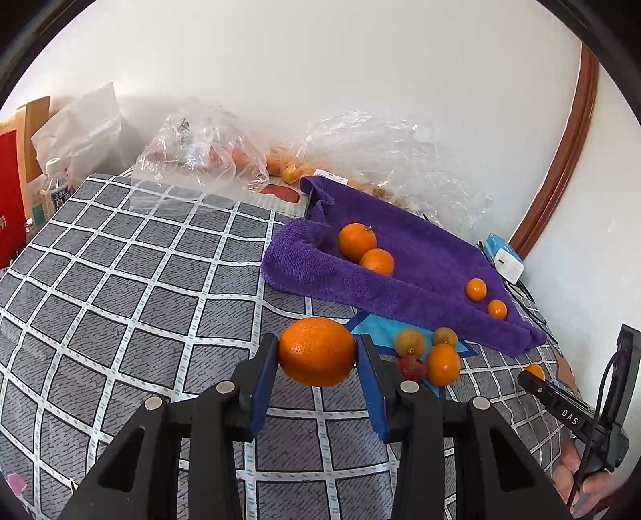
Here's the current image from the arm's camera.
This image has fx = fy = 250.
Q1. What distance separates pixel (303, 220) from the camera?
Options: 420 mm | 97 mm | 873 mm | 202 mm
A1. 202 mm

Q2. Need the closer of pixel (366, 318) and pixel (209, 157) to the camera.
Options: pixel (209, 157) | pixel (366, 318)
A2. pixel (366, 318)

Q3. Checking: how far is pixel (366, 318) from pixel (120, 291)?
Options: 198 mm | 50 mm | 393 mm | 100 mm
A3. 198 mm

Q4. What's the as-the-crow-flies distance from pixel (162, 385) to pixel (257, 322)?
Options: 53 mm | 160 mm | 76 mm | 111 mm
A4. 76 mm

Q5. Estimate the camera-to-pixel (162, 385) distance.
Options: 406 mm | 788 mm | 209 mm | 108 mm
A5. 108 mm

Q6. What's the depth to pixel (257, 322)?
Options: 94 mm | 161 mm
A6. 161 mm

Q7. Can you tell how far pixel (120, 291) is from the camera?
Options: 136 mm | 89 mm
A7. 136 mm

